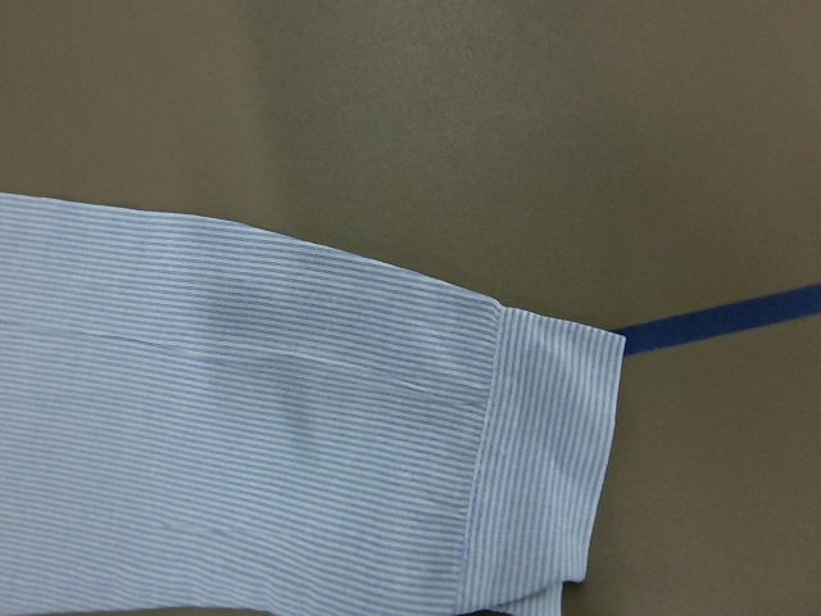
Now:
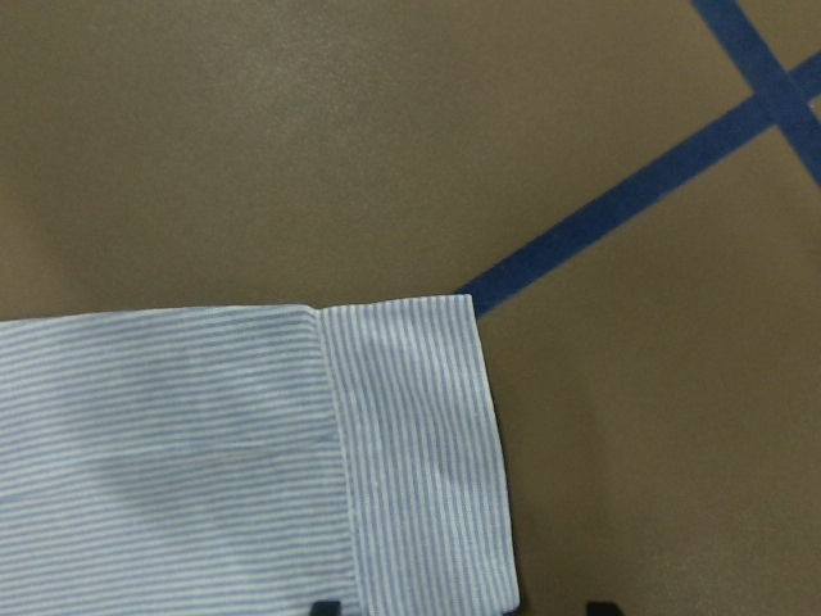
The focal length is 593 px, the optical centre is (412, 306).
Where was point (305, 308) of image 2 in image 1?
[495, 302]
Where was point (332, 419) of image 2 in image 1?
[486, 391]
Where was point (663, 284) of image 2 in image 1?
[778, 383]
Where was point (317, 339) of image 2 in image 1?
[496, 328]
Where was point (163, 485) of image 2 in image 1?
[338, 394]
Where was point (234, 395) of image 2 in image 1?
[417, 347]
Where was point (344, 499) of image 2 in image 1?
[474, 454]
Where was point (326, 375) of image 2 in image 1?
[493, 357]
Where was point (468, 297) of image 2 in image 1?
[623, 338]
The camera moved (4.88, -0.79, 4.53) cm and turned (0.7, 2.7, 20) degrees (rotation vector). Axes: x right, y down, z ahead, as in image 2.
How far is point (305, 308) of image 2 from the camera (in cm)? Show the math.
Match in image 1: (495, 302)
Lens distortion: small
With the camera's turn undone = (495, 302) rotated by (-0.7, -2.7, -20) degrees = (462, 286)
Parallax in x = 462 - 305 = 157 px
Pixels from centre = 462 - 412 = 50 px
Depth = (focal length * move right - pixels from centre * move ahead) / parallax = (593 * 4.88 - 50 * 4.53) / 157 = (2893.84 - 226.5) / 157 = 2667.34 / 157 = 17.0 cm
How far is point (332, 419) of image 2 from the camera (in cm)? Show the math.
Match in image 1: (486, 391)
Lens distortion: small
With the camera's turn undone = (486, 391) rotated by (-0.7, -2.7, -20) degrees = (484, 372)
Parallax in x = 484 - 332 = 152 px
Pixels from centre = 484 - 412 = 72 px
Depth = (focal length * move right - pixels from centre * move ahead) / parallax = (593 * 4.88 - 72 * 4.53) / 152 = (2893.84 - 326.16) / 152 = 2567.68 / 152 = 16.9 cm
